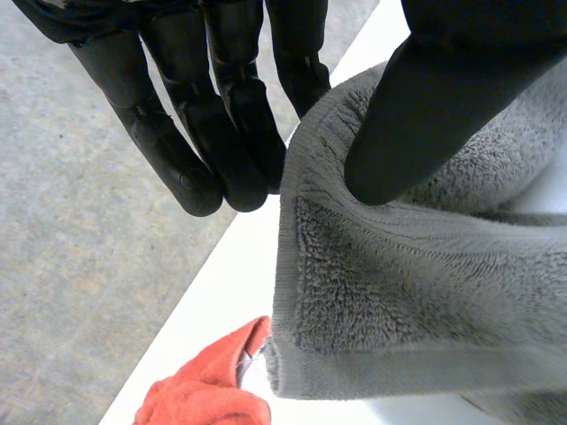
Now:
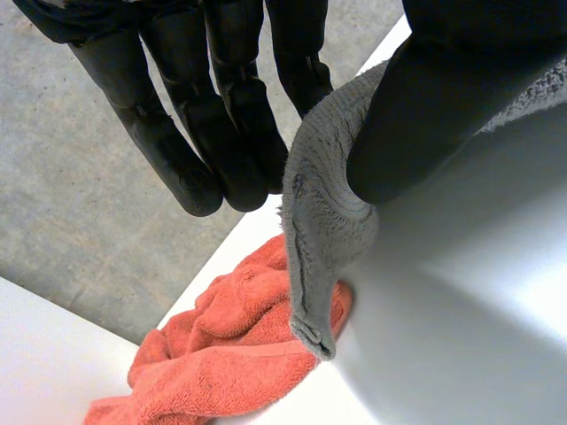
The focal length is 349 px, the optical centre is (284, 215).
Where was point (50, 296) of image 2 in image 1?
out of view
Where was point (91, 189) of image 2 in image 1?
[17, 305]
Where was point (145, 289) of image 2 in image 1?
[80, 395]
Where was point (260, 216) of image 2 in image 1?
[192, 311]
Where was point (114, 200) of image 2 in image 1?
[43, 312]
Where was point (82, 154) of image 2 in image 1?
[6, 273]
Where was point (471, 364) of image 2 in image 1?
out of view
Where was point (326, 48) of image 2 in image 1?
hidden
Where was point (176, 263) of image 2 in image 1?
[112, 362]
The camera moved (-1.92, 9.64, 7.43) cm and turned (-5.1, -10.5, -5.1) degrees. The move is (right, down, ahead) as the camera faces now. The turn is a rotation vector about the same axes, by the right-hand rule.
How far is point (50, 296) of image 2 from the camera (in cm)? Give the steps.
Same point in image 1: out of view, so can't triangulate
Estimated depth ≈ 53.9 cm
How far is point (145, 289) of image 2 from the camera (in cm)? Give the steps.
Same point in image 1: (80, 395)
Lens distortion: small
Without the rotation = (80, 395) rotated by (5.1, 10.5, 5.1) degrees = (152, 331)
Shift in y = 331 − 289 = 42 px
Pixels from centre = 331 − 215 = 116 px
Depth = (focal length × move down − pixels from centre × move ahead) / shift = (349 × 9.64 − 116 × 7.43) / 42 = (3364.36 − 861.88) / 42 = 2502.48 / 42 = 59.6 cm
